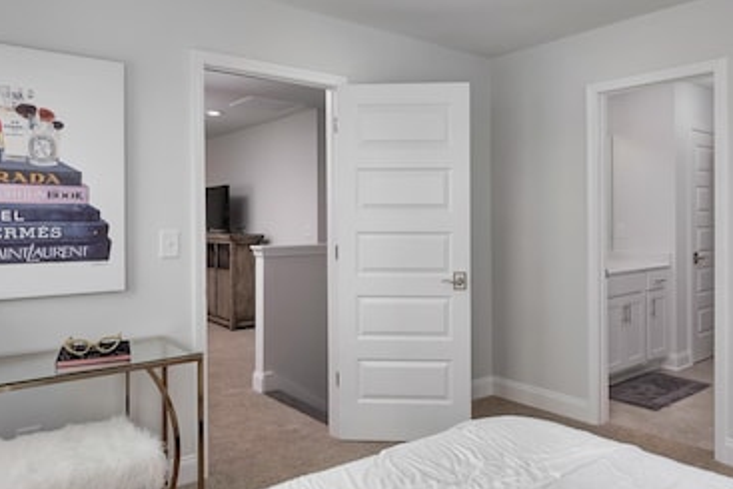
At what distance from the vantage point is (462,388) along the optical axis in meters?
3.51

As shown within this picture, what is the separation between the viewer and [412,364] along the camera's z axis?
3.54 meters

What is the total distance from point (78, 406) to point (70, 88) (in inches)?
54.3

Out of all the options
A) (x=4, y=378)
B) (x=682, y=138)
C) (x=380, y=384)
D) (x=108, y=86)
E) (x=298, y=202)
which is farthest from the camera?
(x=298, y=202)

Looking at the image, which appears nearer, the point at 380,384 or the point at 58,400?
the point at 58,400

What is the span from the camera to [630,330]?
14.9 feet

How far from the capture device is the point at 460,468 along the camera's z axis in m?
1.62

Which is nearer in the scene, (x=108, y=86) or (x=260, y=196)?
(x=108, y=86)

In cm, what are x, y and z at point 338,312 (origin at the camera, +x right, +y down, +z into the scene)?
(-15, 40, 361)

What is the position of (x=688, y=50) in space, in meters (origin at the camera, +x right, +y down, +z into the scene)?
(1.76, -1.06, 3.02)

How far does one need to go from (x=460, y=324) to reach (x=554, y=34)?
1.92 metres

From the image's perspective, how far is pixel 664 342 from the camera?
4855 mm

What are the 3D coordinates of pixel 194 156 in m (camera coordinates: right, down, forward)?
(-0.82, -0.44, 3.02)

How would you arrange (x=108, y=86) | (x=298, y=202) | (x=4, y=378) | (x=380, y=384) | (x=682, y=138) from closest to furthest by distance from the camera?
(x=4, y=378) < (x=108, y=86) < (x=380, y=384) < (x=682, y=138) < (x=298, y=202)

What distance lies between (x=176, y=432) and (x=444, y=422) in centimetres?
162

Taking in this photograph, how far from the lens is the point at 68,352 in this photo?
7.94ft

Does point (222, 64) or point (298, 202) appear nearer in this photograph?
point (222, 64)

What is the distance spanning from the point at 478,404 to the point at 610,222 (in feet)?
7.26

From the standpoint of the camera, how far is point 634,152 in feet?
16.7

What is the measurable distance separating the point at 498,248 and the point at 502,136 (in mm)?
812

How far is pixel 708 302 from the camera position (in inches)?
201

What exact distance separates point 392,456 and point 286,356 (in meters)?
3.07

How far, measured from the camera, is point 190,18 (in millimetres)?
2999
